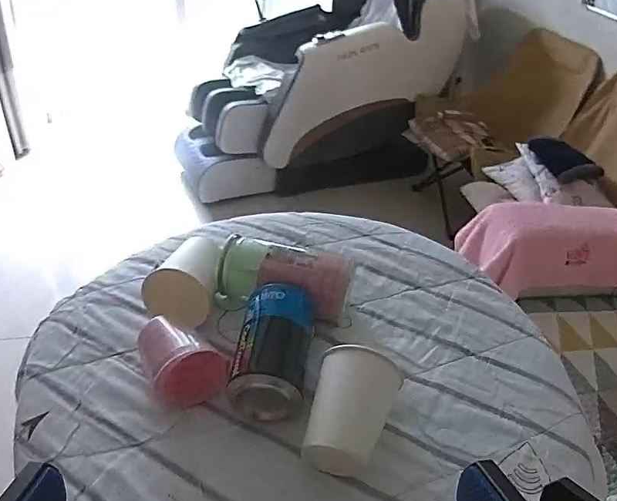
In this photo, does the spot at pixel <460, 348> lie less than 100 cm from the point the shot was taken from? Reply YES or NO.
YES
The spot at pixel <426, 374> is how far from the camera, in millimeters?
Close to 438 mm.
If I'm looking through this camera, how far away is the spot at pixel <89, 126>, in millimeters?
Estimated at 2771 mm.
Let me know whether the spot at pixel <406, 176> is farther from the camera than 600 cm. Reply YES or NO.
NO
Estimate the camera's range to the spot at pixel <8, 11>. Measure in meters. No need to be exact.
2.04 m.
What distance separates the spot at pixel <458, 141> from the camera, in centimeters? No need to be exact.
Estimated at 177 cm.
